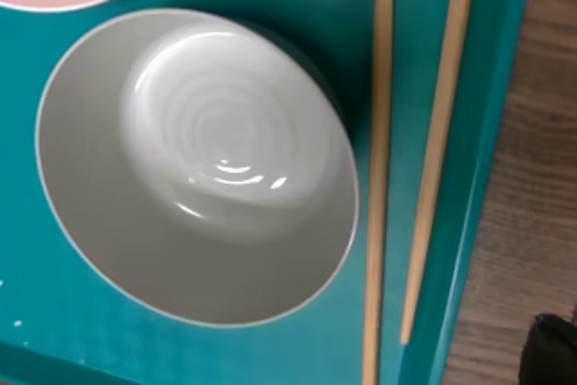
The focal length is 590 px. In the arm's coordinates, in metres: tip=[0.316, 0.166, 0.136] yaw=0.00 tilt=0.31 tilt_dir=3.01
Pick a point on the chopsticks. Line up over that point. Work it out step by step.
Chopsticks: at (381, 134)
Where the gripper would land: (358, 89)
Error right in the image ~ 0.010 m
Error up in the image ~ -0.015 m
Image right, in the arm's axes = (cos(yaw), sin(yaw)) = (cos(0.00), sin(0.00)) = (1.000, 0.000)
Image up, in the arm's axes = (-sin(yaw), cos(yaw)) = (0.000, 1.000)
Move = error right * image right + error up * image up = 0.010 * (1.000, 0.000) + (-0.015) * (0.000, 1.000) = (0.010, -0.015) m
Target = tip + move = (0.316, 0.166) + (0.010, -0.015) = (0.326, 0.151) m
Length of the move = sqrt(0.010**2 + (-0.015)**2) = 0.018 m
Lined up before moving (within 0.02 m)? 0.018 < 0.02, so yes
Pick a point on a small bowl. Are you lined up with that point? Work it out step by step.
Small bowl: at (202, 171)
Where the gripper would land: (358, 89)
Error right in the image ~ -0.062 m
Error up in the image ~ -0.042 m
Image right, in the arm's axes = (cos(yaw), sin(yaw)) = (cos(0.00), sin(0.00)) = (1.000, 0.000)
Image up, in the arm's axes = (-sin(yaw), cos(yaw)) = (0.000, 1.000)
Move = error right * image right + error up * image up = -0.062 * (1.000, 0.000) + (-0.042) * (0.000, 1.000) = (-0.062, -0.042) m
Target = tip + move = (0.316, 0.166) + (-0.062, -0.042) = (0.254, 0.124) m
Length of the move = sqrt((-0.062)**2 + (-0.042)**2) = 0.075 m
Lined up (within 0.02 m)? 0.075 >= 0.02, so no
